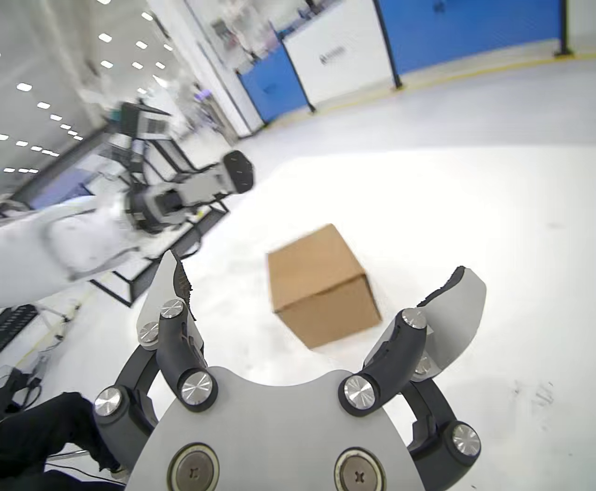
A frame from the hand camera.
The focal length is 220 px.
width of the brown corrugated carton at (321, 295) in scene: 82 millimeters
